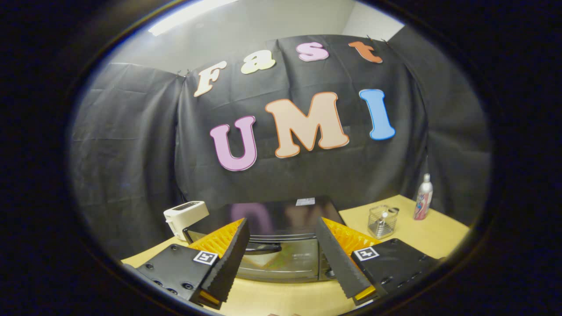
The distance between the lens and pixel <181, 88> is 80.0cm.
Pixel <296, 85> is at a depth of 62.7cm.
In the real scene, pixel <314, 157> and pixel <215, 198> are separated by 63.6cm, point to point.
